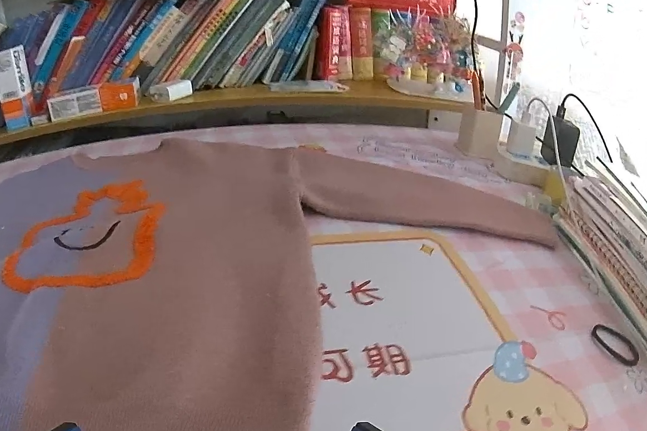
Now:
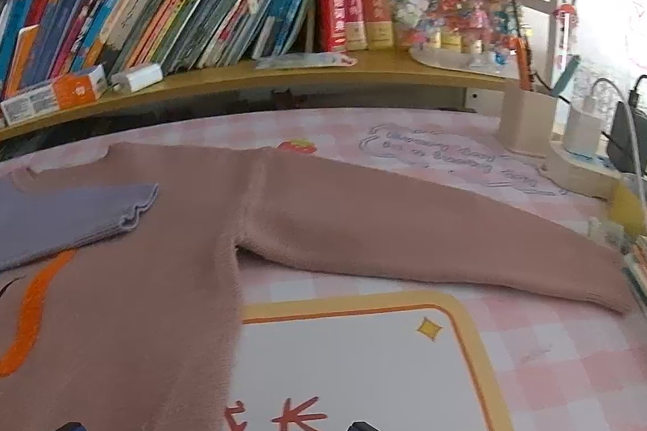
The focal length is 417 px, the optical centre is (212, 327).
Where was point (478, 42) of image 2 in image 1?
[441, 74]
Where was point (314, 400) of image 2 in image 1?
[368, 281]
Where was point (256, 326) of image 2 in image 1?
[317, 246]
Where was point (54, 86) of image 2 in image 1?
[99, 91]
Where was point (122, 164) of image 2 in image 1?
[178, 153]
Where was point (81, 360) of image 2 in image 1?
[203, 264]
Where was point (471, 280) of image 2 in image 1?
[448, 225]
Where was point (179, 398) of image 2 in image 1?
[288, 277]
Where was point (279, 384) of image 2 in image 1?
[343, 275]
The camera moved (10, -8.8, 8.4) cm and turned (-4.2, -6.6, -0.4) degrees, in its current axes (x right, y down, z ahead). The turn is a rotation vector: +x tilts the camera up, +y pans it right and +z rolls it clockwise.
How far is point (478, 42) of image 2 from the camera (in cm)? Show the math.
In image 1: (441, 74)
Lens distortion: too large to triangulate
Depth ≈ 35.0 cm
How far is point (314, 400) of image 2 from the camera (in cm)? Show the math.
In image 1: (368, 281)
Lens distortion: too large to triangulate
Depth ≈ 19.0 cm
